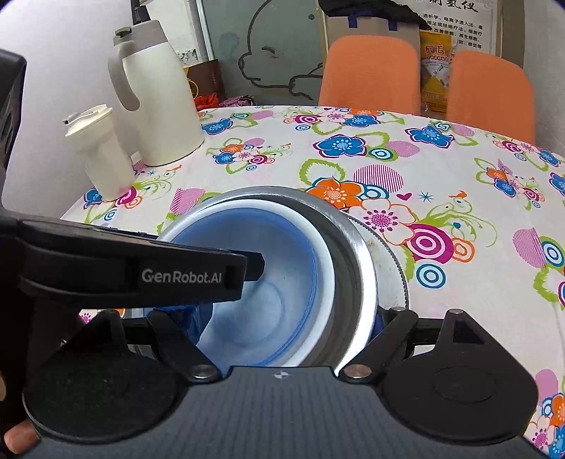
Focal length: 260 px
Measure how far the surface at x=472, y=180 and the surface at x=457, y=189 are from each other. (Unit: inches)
They're about 1.6 inches apart.
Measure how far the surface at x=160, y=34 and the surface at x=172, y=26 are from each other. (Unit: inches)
They're about 66.0 inches apart.
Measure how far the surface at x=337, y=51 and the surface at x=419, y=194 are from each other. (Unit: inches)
They're about 31.5 inches apart.
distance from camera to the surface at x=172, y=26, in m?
Roughly 1.363 metres from the viewpoint.
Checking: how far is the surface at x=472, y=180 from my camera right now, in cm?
Roughly 28.4 centimetres from the viewpoint.
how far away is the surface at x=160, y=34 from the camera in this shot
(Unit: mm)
Its depth is about 313 millimetres.
